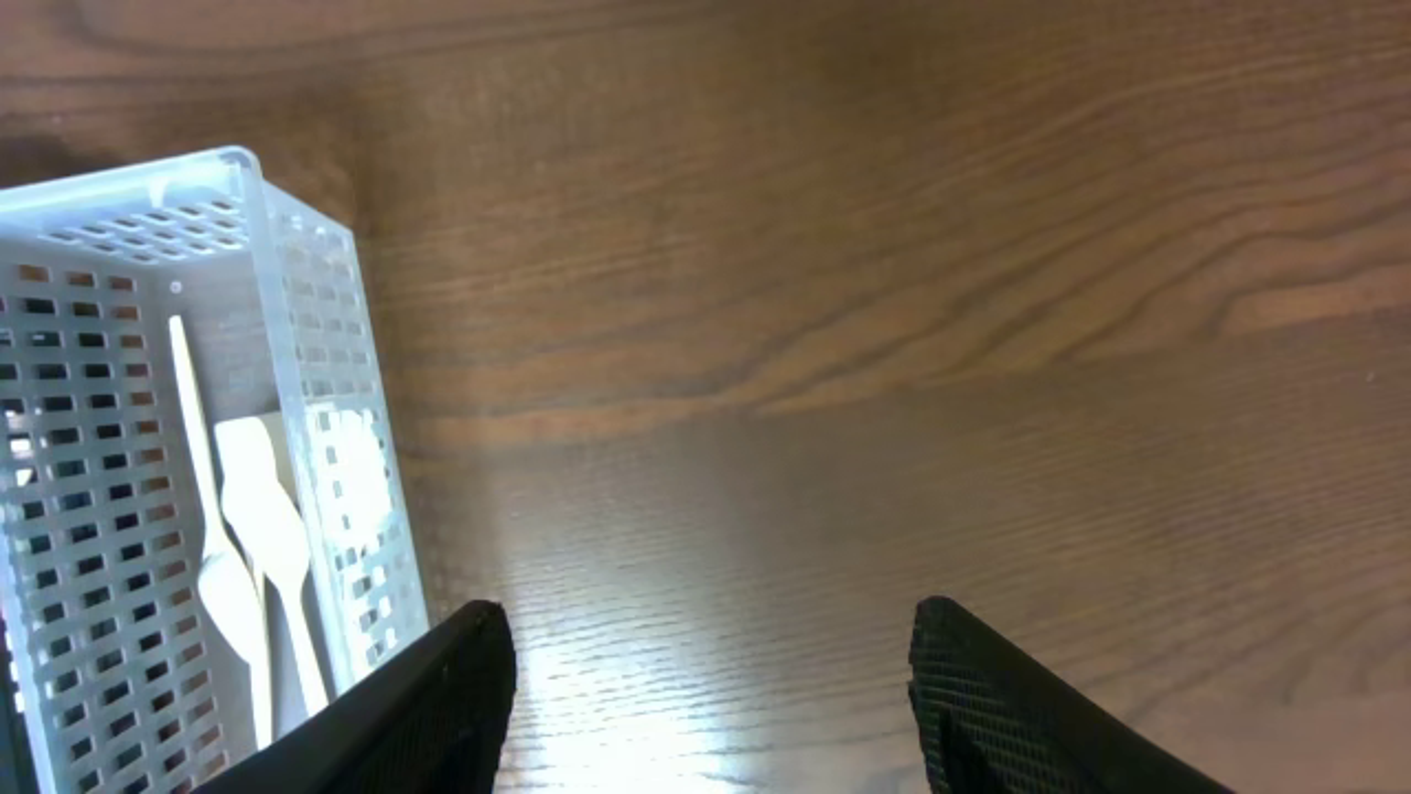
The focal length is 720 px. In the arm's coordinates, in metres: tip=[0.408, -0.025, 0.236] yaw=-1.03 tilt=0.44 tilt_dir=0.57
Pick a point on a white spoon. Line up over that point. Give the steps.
White spoon: pixel (223, 581)
Going straight down, the gripper lands at: (707, 470)
Offset right in the image ≈ -0.228 m
Offset up in the image ≈ -0.053 m
Image right, in the arm's axes = (cos(yaw), sin(yaw)) = (cos(-1.03), sin(-1.03)) = (0.515, -0.857)
Image up, in the arm's axes = (-sin(yaw), cos(yaw)) = (0.857, 0.515)
Move = offset right · image right + offset up · image up = -0.228 · (0.515, -0.857) + (-0.053) · (0.857, 0.515) = (-0.163, 0.168) m
New position = tip + move = (0.408, -0.025) + (-0.163, 0.168) = (0.245, 0.143) m
Distance to move = √((-0.163)² + 0.168²) = 0.234 m
Lined up before the move (within 0.02 m)? 0.234 ≥ 0.02, so no
